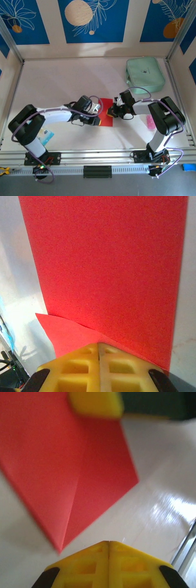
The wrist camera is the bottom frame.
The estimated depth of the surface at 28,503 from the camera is 98 millimetres.
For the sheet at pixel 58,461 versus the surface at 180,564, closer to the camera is the sheet at pixel 58,461.
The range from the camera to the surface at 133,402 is 79 millimetres.
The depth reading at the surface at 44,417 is 98 millimetres.
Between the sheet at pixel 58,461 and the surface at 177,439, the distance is 160 millimetres.
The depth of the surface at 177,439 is 194 millimetres.
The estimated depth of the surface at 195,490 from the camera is 246 millimetres.
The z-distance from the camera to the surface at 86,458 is 119 millimetres.
